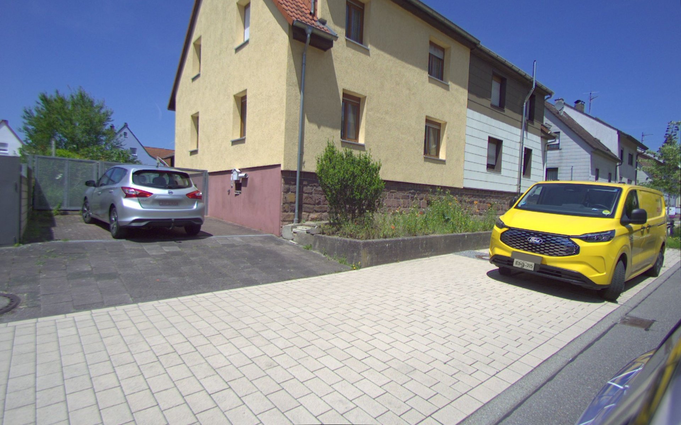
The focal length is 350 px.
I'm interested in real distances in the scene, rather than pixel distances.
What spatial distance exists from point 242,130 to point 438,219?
265 inches

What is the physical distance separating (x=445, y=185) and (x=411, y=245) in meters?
6.38

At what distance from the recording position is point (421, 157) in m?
12.6

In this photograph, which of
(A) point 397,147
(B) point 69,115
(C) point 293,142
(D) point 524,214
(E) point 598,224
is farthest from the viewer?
(B) point 69,115

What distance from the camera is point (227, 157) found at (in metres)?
11.5

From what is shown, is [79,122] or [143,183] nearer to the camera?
[143,183]

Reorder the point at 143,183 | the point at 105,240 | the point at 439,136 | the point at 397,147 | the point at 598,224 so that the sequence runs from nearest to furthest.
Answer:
the point at 598,224, the point at 105,240, the point at 143,183, the point at 397,147, the point at 439,136

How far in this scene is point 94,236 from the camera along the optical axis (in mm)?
7156

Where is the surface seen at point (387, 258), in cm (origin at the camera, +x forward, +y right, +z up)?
(756, 111, -104)

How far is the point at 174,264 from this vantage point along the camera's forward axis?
19.8ft

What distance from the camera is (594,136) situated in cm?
3040

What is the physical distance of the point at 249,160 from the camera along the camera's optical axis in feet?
33.9

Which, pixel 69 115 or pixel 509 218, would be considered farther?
pixel 69 115

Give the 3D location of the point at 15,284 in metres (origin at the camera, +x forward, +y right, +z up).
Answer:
(4.51, -4.11, -0.94)

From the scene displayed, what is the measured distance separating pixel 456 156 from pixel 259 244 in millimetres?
9293

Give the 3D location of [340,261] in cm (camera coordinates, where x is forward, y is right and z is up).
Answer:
(740, 9, -108)

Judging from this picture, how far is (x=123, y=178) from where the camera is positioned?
7.26 metres

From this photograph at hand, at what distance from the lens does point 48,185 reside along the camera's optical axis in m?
9.96

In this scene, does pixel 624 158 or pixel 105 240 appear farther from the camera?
pixel 624 158

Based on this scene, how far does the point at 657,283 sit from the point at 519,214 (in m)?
3.41

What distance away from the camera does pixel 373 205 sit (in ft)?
31.4

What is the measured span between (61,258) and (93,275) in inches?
38.8

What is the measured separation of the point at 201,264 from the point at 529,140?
1805cm
